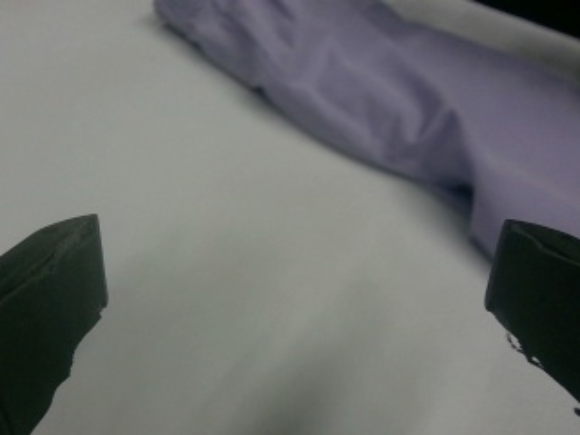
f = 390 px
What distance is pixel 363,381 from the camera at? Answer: roughly 151 mm
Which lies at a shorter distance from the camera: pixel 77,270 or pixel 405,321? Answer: pixel 77,270
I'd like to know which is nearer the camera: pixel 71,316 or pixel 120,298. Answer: pixel 71,316
